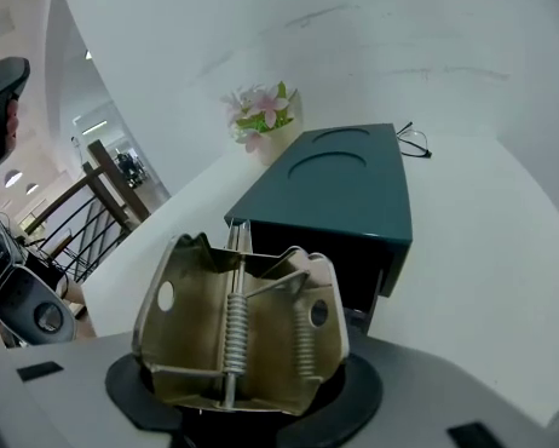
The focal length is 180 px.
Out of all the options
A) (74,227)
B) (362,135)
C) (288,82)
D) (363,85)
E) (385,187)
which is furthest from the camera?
(74,227)

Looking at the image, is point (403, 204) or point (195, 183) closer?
point (403, 204)

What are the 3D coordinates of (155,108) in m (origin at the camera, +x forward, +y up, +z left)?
(0.596, 0.511, 0.512)

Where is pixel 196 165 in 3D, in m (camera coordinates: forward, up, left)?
(0.742, 0.269, 0.365)

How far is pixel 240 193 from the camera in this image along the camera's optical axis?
0.364m

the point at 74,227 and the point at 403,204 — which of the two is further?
the point at 74,227

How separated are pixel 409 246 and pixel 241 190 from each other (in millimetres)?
322

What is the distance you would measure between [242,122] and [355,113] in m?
0.266

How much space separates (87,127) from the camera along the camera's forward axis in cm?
256.1

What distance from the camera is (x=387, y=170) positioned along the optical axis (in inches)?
6.41

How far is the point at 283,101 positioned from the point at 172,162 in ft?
2.490

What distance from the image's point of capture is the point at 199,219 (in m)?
0.332

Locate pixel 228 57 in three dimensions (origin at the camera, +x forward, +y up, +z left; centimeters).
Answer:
(39.0, 46.3, 12.1)

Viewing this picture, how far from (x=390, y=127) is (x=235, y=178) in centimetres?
33.1

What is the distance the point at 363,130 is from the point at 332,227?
21.2cm

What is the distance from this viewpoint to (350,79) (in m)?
0.346

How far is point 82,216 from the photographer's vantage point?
1757mm

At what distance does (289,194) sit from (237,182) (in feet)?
0.873

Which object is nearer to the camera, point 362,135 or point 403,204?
point 403,204

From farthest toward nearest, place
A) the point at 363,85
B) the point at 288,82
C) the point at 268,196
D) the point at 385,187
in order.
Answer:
the point at 288,82 > the point at 363,85 > the point at 268,196 > the point at 385,187

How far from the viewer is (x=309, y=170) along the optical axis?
200mm

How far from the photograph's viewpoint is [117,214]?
1.819 meters

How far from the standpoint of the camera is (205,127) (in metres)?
0.587
